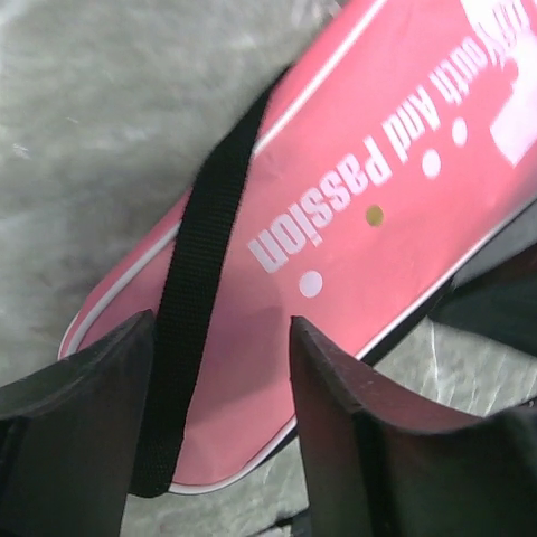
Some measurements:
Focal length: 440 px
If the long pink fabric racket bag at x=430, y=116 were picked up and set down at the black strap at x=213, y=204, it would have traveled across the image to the left.
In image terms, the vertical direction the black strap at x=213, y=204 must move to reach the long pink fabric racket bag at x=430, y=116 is up.
